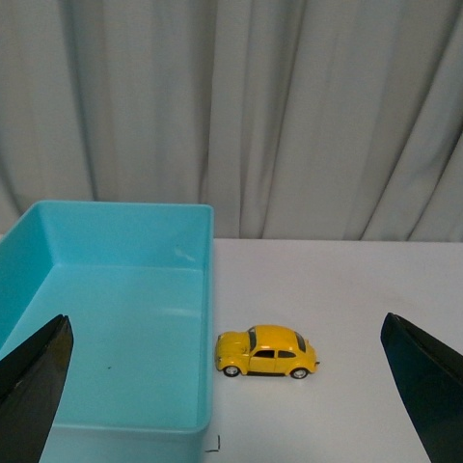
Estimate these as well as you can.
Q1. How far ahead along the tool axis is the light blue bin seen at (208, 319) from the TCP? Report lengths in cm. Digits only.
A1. 17.4

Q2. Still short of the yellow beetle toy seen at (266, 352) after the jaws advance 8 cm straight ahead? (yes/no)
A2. yes

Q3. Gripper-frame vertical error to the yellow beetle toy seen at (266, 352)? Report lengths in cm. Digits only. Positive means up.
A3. -21.9

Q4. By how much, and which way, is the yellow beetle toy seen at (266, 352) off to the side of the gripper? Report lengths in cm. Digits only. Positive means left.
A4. -7.0

